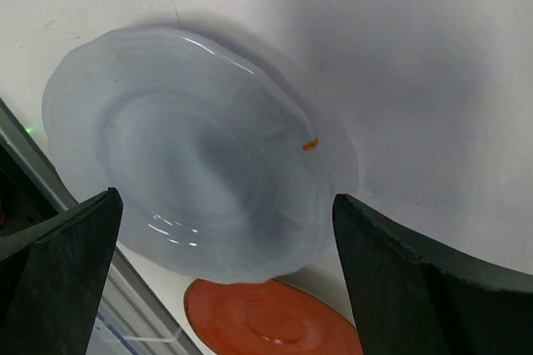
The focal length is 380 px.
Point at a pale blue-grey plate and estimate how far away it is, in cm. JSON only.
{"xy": [194, 172], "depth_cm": 20.6}
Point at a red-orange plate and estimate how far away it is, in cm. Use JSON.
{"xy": [277, 332], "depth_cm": 25.3}
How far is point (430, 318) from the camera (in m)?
0.07
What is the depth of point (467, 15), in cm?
12.4
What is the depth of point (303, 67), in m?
0.15
